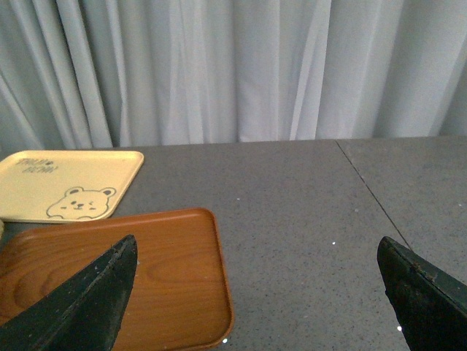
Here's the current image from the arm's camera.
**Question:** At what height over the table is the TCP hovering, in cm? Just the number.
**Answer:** 24.2

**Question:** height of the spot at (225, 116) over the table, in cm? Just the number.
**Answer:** 6.2

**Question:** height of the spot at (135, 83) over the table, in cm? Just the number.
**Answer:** 14.5

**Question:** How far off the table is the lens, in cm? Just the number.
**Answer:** 31.6

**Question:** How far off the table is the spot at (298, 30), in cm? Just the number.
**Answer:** 24.6

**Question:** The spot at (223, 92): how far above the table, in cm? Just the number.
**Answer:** 11.7

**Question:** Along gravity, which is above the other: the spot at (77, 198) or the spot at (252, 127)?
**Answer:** spot at (252, 127)

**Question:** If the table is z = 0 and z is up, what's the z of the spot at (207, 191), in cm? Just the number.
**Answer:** 0.0

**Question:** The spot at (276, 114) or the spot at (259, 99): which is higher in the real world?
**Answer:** spot at (259, 99)

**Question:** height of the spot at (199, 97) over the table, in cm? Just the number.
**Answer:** 11.2

